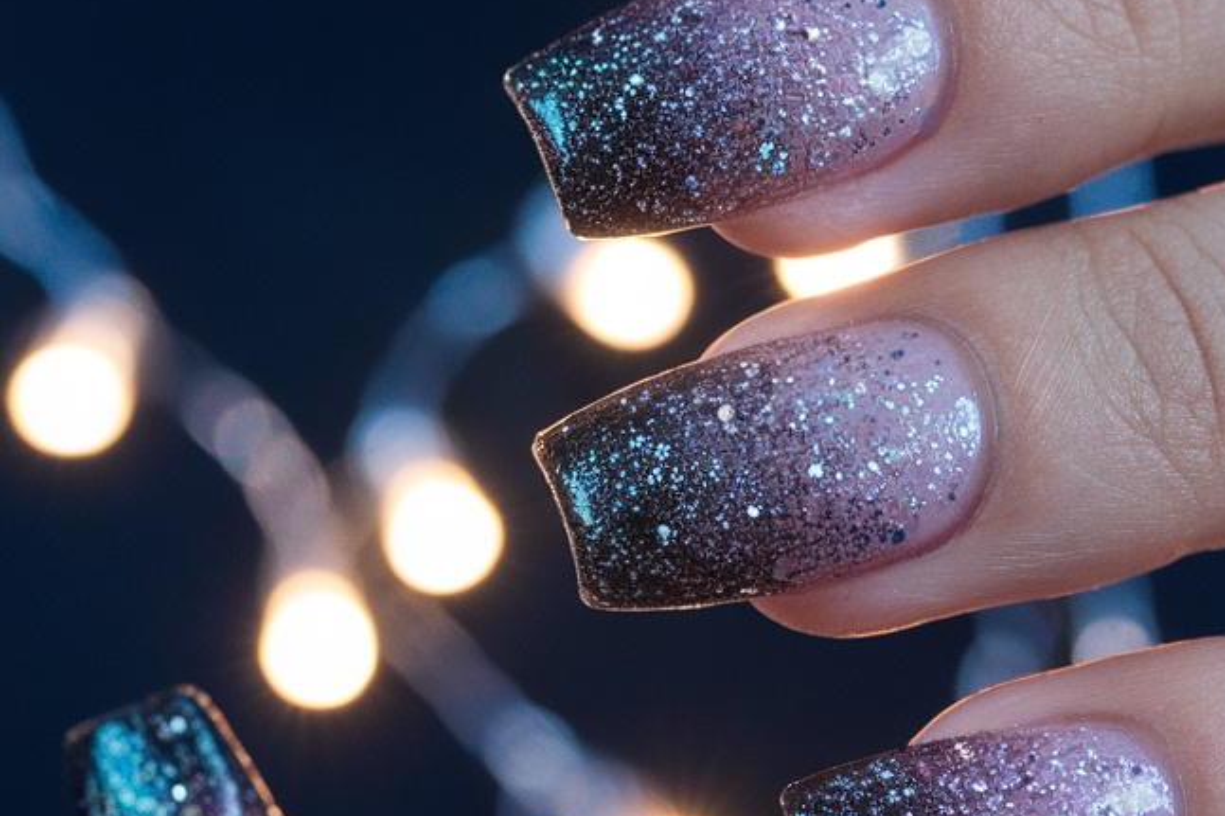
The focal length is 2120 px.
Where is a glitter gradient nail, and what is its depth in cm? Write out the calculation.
Location: (771, 470)
Endpoints: (567, 519), (985, 409)
Size in the image = √((985 - 567)² + (519 - 409)²) = 432 px
True size ≈ 2.0 cm
Distance = focal length × true size / size in the image = 2120 × 2.0 / 432 = 9.8 cm
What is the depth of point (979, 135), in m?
0.10
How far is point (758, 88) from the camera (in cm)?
9.7
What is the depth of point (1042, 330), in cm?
10.3
